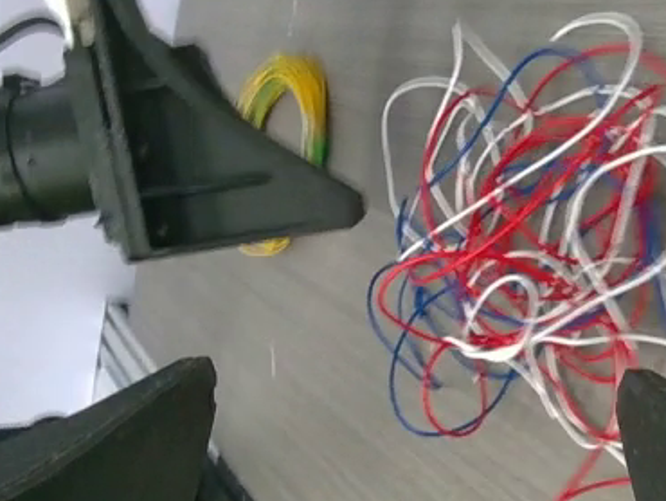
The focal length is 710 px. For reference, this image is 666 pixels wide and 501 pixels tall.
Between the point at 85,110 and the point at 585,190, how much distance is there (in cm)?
18.9

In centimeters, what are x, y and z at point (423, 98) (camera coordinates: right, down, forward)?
(4.8, -7.8, 36.7)

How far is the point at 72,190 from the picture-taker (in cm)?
29.7

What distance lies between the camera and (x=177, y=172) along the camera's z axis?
0.27 meters

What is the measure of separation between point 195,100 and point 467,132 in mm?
134

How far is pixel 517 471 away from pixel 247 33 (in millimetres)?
401

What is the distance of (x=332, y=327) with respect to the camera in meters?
0.42

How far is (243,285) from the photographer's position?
21.05 inches

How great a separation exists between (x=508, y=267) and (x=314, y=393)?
181 millimetres

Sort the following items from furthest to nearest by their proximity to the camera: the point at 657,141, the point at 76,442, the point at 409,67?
the point at 409,67
the point at 657,141
the point at 76,442

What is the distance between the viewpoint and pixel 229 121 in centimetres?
26.8

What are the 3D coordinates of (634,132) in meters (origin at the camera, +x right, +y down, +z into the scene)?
(0.113, -0.045, 0.255)

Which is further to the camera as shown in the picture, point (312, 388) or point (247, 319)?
point (247, 319)

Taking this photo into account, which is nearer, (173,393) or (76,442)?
(76,442)

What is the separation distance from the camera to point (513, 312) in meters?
0.30

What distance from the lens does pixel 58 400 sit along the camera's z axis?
834 mm

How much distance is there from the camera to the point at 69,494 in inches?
3.68

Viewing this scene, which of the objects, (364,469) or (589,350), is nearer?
(589,350)

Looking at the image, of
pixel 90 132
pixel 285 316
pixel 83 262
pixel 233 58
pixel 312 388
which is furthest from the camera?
pixel 83 262

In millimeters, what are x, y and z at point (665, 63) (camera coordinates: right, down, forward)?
(120, -68, 247)

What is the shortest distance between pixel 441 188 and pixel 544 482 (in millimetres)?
149

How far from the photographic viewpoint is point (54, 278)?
0.79 meters

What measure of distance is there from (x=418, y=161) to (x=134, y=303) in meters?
0.47
